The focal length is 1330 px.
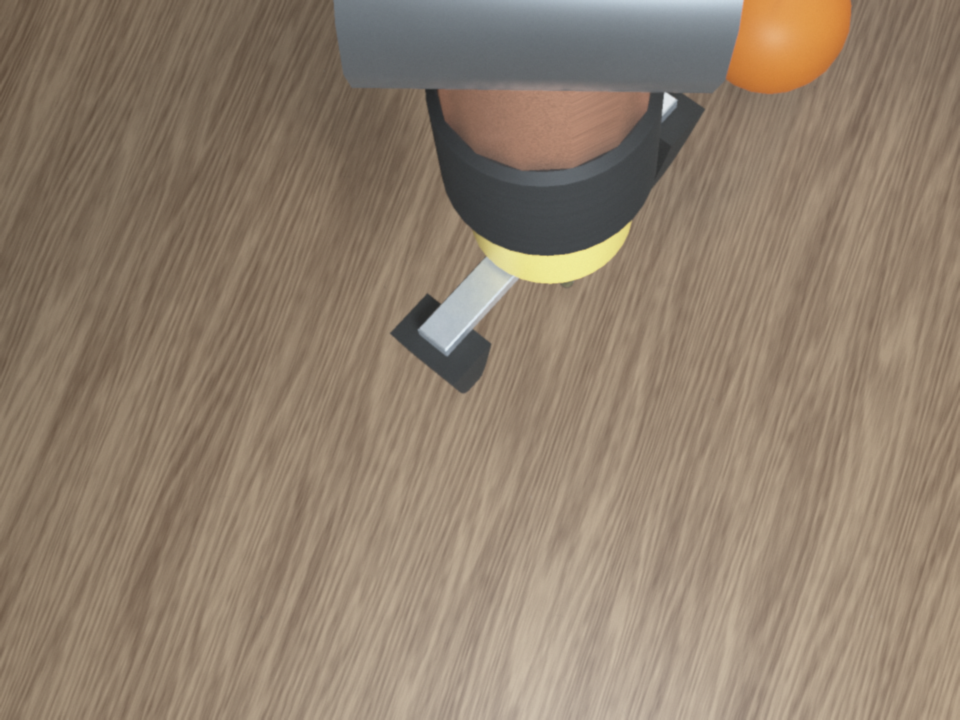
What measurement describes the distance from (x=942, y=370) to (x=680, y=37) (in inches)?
16.64

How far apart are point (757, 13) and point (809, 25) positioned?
0.083 ft

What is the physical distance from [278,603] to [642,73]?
41.1 centimetres

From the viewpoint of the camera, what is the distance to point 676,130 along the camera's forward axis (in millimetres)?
484

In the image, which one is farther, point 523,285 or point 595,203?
point 523,285

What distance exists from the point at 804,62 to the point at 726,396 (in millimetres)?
167

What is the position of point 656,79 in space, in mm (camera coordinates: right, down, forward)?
(42, -66, 315)

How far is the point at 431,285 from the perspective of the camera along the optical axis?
0.680 m

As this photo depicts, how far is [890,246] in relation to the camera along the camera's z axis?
682mm

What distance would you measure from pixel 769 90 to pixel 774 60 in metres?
0.024

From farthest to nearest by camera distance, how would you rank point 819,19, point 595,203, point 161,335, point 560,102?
point 161,335, point 819,19, point 595,203, point 560,102

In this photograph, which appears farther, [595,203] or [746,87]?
[746,87]

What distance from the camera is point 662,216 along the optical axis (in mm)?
686

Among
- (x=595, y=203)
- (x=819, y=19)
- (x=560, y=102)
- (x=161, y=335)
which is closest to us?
(x=560, y=102)

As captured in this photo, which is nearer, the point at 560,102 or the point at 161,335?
the point at 560,102

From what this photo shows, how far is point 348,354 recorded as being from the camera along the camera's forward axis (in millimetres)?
674

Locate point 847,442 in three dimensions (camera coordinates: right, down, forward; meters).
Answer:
(0.183, 0.041, 0.665)

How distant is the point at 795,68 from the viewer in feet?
2.122

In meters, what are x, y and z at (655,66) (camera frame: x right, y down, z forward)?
(0.041, -0.068, 0.310)

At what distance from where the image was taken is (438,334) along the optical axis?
0.456 m

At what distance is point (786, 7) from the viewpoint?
0.633 metres

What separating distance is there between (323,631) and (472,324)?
25.0 cm

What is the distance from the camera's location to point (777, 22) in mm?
634
